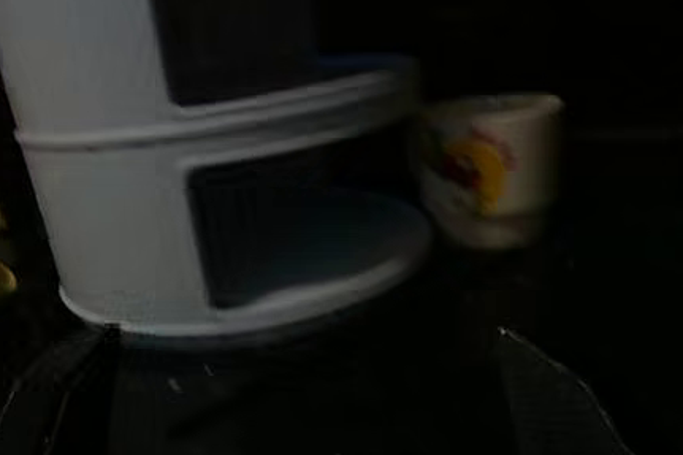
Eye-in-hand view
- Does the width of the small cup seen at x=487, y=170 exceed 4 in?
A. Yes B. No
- B
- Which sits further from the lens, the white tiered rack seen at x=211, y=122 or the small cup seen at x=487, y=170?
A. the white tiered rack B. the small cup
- B
